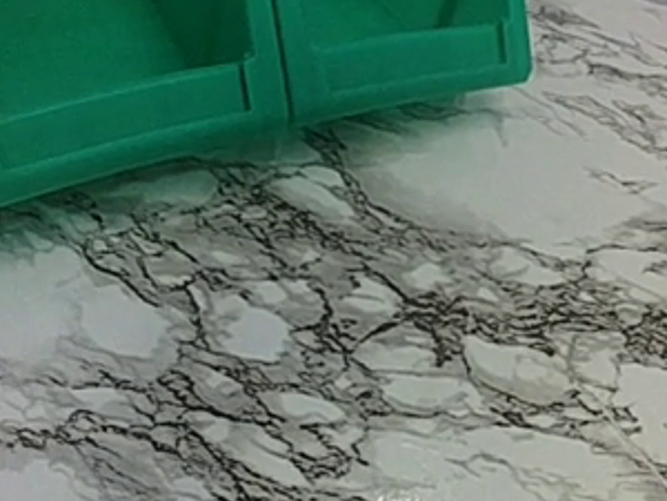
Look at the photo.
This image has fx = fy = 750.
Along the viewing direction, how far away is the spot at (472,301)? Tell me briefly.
Roughly 11 inches from the viewpoint.

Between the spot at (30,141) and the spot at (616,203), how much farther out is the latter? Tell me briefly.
Roughly 3 inches farther from the camera.

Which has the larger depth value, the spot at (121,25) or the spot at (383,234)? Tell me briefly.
It would be the spot at (121,25).

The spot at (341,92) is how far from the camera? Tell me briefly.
It's about 11 inches away.

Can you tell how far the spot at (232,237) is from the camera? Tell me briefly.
It's 11 inches away.

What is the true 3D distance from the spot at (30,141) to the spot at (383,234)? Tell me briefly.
Somewhere around 5 inches.

